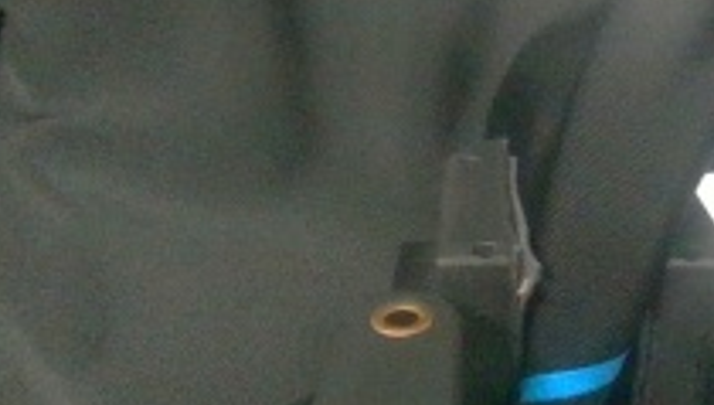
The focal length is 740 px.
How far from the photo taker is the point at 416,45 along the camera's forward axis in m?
0.14

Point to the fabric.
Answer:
(185, 15)

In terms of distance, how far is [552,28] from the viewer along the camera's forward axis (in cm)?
11.8

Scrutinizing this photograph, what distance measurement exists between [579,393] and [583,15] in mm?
62

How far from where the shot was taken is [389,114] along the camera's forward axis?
0.472ft

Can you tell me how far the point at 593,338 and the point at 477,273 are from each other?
19 millimetres

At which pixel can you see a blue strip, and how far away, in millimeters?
(572, 382), 82 millimeters

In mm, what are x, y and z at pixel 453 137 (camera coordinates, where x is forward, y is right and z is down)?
(132, 18, -12)

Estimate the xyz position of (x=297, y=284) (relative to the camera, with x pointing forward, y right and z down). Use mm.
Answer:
(146, -11, 15)

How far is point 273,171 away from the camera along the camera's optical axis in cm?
15.8

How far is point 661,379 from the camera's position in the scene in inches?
3.03

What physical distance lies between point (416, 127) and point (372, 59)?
0.76 inches

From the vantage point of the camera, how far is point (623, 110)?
88 millimetres

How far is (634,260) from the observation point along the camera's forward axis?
8.3 cm

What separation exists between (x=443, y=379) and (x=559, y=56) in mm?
69

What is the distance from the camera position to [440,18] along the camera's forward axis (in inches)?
5.46
